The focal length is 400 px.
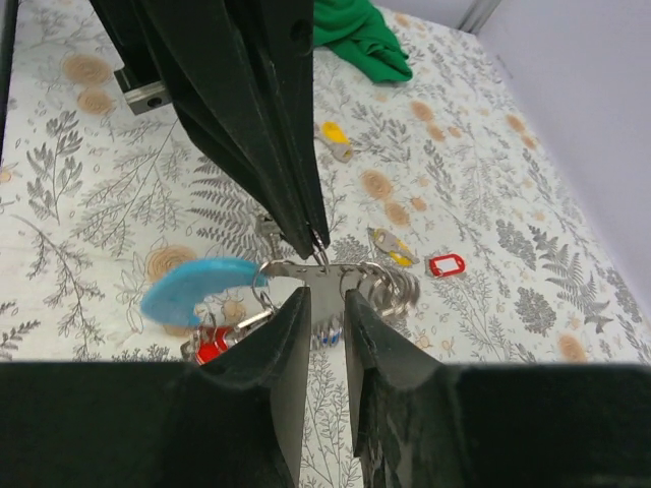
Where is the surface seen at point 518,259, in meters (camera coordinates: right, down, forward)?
(0.230, 0.014, 0.481)

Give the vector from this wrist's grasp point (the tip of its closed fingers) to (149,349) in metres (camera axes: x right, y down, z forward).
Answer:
(-0.123, 0.051, 0.123)

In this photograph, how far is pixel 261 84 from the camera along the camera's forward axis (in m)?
0.127

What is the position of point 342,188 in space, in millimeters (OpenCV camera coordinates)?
(14, -63, 420)

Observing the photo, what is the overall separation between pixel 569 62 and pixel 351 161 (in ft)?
1.490

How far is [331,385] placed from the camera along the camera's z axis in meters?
0.311

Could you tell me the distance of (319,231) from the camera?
157 millimetres

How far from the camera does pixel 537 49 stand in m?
0.680

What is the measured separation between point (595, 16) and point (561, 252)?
0.374 meters

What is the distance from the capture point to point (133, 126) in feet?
1.161

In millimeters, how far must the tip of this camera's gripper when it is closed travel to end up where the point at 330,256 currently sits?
222

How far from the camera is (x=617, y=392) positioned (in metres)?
0.033

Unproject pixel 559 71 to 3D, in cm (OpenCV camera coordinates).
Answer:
(38.0, -29.1, 64.8)

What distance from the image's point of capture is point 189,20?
10.3 centimetres

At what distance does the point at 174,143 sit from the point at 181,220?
8.2 centimetres

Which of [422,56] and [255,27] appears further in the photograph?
[422,56]

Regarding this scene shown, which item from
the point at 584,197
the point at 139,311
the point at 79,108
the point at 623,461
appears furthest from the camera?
the point at 584,197

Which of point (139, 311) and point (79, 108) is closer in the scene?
point (139, 311)

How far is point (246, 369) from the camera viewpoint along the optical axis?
7.4cm

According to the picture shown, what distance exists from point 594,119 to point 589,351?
367mm

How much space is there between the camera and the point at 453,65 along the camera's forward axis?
66.6 cm

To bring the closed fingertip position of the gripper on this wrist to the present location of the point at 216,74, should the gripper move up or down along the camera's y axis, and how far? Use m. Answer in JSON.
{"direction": "up", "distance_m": 0.069}

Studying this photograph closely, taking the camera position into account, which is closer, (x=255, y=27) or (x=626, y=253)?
(x=255, y=27)

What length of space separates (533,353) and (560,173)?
35.3 centimetres

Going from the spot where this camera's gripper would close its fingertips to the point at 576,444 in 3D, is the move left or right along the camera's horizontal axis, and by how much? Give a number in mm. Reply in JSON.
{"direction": "right", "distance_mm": 20}

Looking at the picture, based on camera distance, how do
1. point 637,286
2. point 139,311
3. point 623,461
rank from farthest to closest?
1. point 637,286
2. point 139,311
3. point 623,461

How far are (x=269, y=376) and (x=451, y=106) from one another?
0.610m
